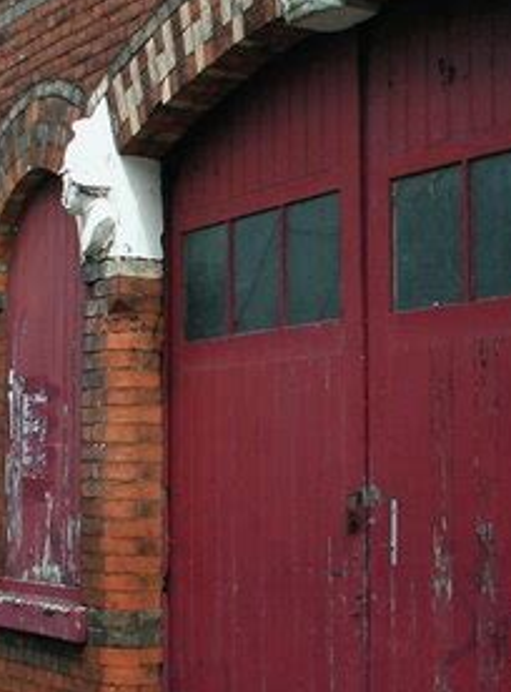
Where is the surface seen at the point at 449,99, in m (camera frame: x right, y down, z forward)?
(0.67, -0.85, 5.01)

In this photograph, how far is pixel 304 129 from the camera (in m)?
5.72

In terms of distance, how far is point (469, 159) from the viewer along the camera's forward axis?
4.90 m

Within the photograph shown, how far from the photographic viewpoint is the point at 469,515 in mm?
4783

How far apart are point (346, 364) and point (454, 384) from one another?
60 centimetres

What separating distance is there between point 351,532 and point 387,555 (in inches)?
8.3

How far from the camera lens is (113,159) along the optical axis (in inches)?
254

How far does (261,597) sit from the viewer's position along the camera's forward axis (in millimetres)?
5753

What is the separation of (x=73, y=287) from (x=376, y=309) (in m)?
2.20

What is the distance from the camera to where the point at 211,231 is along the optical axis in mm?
6275

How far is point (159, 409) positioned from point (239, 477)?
0.65 meters

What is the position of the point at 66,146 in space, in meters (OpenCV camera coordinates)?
(-0.88, -0.93, 6.81)

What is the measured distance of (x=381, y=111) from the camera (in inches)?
210

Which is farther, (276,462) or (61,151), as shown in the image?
(61,151)

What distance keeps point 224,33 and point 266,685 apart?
2550 millimetres

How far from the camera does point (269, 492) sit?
18.9ft

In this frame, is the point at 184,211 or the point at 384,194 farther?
the point at 184,211

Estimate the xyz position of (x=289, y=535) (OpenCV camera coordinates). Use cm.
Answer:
(13, 73, 563)

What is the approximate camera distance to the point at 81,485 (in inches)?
262

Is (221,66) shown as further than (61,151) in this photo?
No

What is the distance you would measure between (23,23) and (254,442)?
2.78 metres
